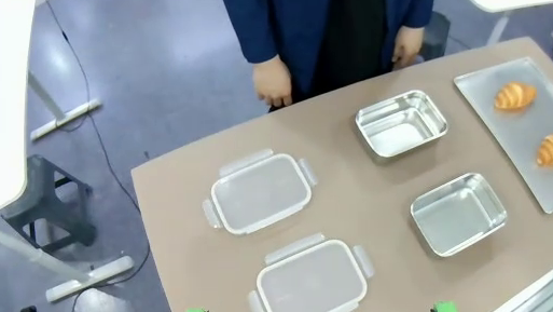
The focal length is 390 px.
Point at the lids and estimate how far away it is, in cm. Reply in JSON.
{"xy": [259, 191], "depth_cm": 78.2}
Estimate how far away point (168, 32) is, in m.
2.17
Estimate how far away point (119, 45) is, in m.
2.13
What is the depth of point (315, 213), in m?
0.77
